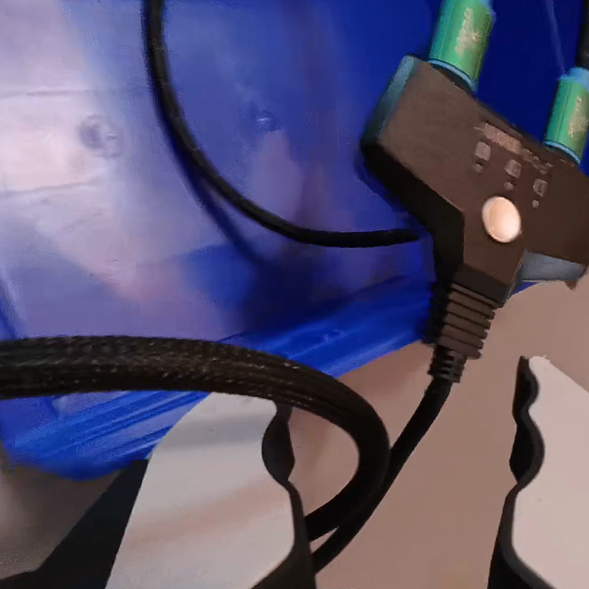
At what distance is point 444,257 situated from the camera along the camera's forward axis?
155mm

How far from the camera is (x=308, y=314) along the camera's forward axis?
0.854 ft

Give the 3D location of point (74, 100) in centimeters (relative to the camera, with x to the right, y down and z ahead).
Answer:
(-8.0, -7.1, 23.4)

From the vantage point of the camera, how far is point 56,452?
140mm

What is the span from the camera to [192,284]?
24.0cm

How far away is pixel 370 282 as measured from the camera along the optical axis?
281 millimetres

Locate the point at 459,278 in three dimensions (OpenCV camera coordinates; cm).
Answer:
(5.4, -0.5, 15.1)

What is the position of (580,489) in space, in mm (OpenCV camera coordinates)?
(49, 33, 70)

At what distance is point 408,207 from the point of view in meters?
0.156

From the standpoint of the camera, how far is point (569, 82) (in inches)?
7.07

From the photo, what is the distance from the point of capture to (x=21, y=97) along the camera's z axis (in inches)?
8.90

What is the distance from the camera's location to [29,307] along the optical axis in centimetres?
21.4
